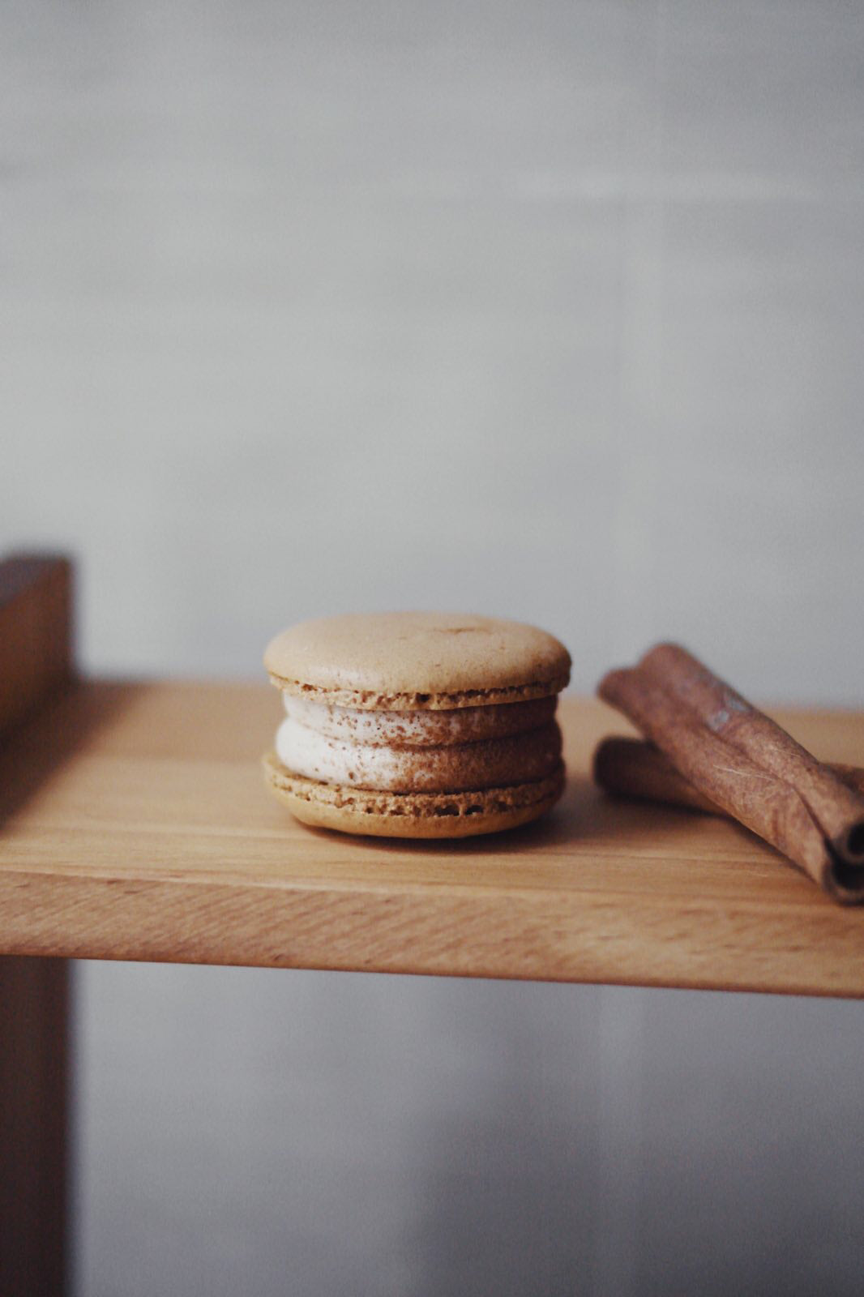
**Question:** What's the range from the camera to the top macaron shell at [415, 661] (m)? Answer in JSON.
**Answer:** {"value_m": 0.279}

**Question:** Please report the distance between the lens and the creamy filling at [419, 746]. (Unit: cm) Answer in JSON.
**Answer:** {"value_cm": 28.0}

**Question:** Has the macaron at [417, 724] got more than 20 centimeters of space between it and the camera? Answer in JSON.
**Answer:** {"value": true}

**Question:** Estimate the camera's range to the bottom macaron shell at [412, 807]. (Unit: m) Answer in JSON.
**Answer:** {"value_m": 0.280}

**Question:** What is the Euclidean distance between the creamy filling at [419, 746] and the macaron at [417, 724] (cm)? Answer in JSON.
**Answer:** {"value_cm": 0.4}

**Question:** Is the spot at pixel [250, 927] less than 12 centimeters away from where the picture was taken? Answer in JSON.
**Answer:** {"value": false}

